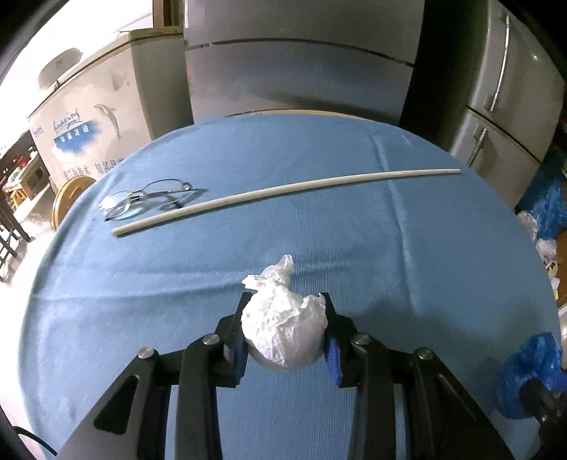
Let me know the depth of the white wad at pixel (x=283, y=327).
8.2 cm
Tell me how far it is between the white wad at pixel (x=283, y=327) and the point at (x=215, y=62).
55.7 cm
So how far away from us is the point at (x=177, y=137) in this picture?
32.5 cm
